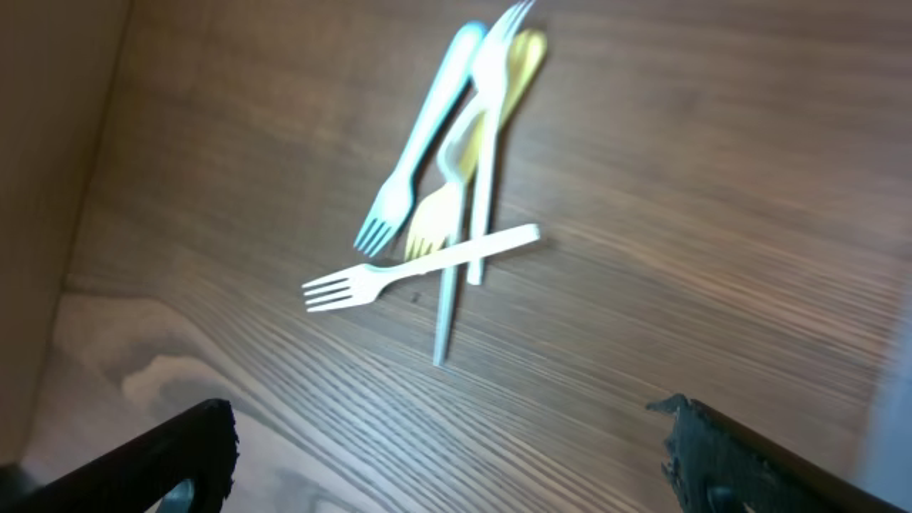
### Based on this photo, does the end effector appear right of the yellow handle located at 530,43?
no

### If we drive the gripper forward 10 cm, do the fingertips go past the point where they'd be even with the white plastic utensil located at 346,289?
no

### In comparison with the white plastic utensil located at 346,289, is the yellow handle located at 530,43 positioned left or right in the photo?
right

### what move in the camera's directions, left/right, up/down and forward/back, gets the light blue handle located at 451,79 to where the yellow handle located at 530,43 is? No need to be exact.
5 cm to the right; 1 cm up; 2 cm back

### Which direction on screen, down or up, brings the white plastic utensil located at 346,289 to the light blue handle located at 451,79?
up

